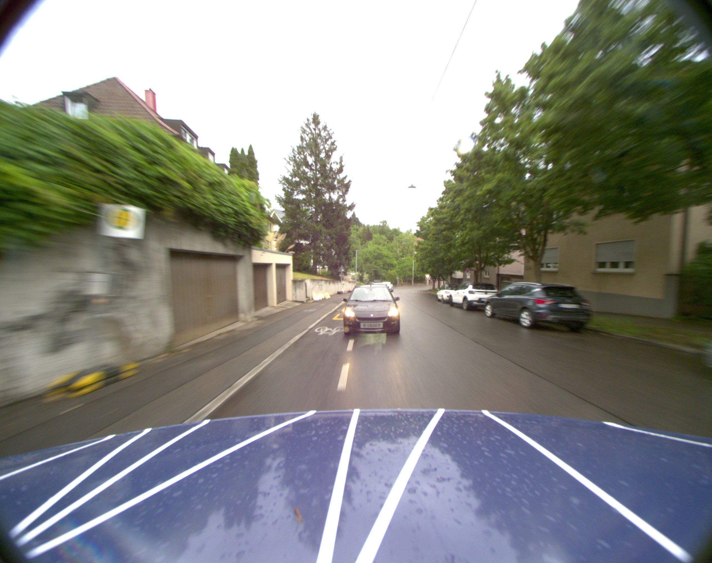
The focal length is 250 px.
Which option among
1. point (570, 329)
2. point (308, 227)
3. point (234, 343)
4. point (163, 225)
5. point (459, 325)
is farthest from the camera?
point (308, 227)

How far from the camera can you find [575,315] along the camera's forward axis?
293 inches

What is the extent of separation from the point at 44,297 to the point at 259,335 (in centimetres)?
491

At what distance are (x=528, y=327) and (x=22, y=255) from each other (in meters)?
11.0

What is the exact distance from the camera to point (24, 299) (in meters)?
3.14

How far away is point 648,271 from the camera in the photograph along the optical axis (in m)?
10.6

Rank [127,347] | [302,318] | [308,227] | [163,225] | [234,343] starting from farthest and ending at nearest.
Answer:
[308,227] > [302,318] > [234,343] > [163,225] > [127,347]

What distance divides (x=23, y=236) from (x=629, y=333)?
1321 centimetres

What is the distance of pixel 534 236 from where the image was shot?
12.0 meters

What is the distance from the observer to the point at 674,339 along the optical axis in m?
6.87

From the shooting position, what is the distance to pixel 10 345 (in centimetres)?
299

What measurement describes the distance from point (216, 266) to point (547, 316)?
33.5ft

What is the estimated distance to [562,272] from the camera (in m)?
15.3

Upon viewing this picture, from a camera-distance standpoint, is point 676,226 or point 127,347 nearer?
point 127,347

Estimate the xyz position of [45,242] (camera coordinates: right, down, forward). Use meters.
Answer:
(-4.00, -0.54, 3.21)

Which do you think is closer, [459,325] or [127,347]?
[127,347]

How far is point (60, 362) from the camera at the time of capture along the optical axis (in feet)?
11.4

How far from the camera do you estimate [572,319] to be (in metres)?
7.46

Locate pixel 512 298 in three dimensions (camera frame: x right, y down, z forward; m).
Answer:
(5.83, 0.55, 9.41)

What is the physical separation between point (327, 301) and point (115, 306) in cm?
1506

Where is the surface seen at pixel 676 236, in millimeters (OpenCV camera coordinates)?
(12352, -1858, 9682)

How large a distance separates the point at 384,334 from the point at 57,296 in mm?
6573
